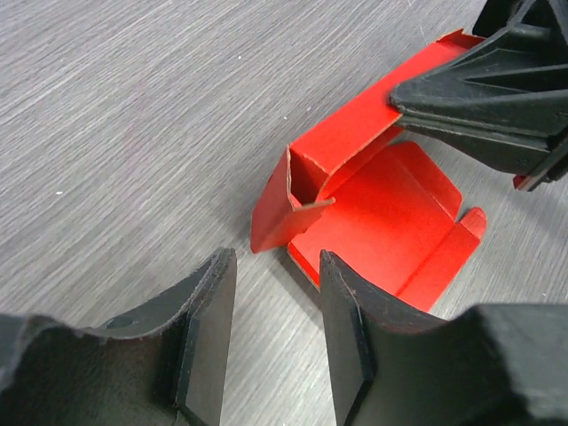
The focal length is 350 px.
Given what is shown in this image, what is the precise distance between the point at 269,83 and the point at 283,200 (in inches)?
5.45

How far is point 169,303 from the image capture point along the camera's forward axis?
87 mm

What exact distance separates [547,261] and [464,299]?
9.5 cm

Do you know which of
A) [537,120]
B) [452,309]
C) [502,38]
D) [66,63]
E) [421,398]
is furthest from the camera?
[452,309]

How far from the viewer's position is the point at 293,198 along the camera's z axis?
0.151 meters

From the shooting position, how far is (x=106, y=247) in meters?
0.197

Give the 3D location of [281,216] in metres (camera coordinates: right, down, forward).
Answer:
(-0.001, 0.001, 0.163)

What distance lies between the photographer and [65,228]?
19.3 cm

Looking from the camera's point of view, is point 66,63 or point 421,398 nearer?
point 421,398

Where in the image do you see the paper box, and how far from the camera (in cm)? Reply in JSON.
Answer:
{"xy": [374, 204], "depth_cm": 25.1}

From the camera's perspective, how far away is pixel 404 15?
1.061 ft

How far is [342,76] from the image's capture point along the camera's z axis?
28.1cm

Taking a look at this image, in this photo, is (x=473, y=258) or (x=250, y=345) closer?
(x=250, y=345)

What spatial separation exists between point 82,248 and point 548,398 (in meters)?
0.212

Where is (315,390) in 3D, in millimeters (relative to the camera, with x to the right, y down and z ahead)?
(18, 104, 206)

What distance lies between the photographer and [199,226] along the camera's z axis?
0.215 metres

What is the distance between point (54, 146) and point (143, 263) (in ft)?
0.287

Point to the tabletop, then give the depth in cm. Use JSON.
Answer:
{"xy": [133, 107], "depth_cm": 22.4}

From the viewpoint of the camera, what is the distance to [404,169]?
268 mm
